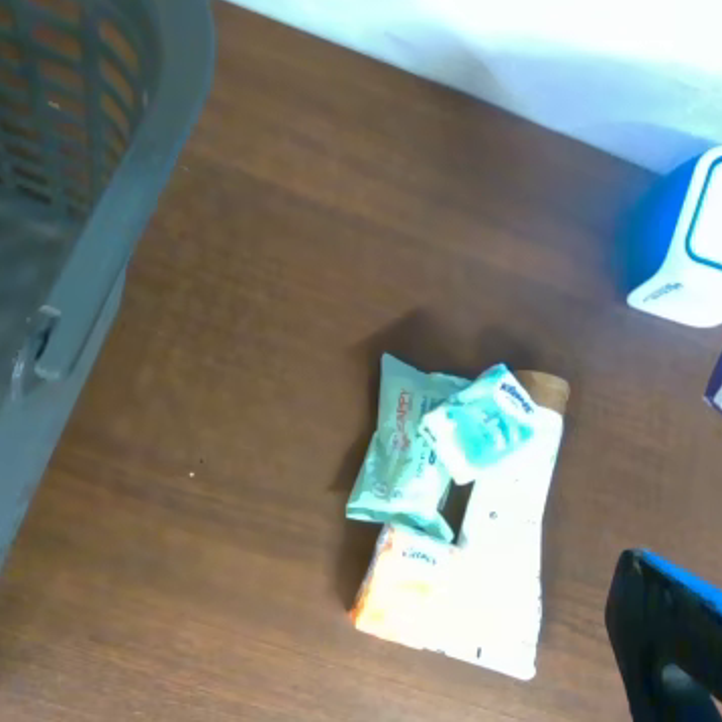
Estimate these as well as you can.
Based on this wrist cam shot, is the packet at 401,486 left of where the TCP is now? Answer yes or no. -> No.
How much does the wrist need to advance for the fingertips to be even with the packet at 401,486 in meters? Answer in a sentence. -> The packet at 401,486 is 0.30 meters ahead.
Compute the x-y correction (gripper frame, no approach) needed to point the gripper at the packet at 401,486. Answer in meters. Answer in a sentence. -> Shift 0.08 meters right and 0.21 meters down.
